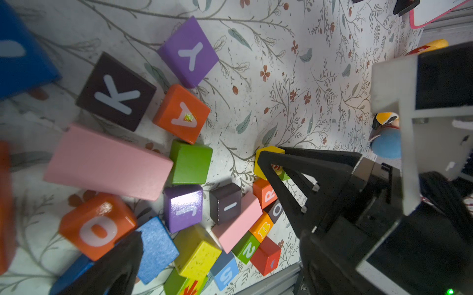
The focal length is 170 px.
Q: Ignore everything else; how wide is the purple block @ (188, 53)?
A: 1.2 inches or so.
